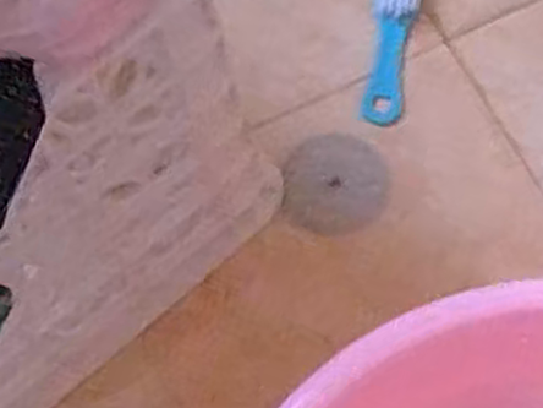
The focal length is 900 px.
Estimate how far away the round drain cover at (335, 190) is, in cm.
65.1
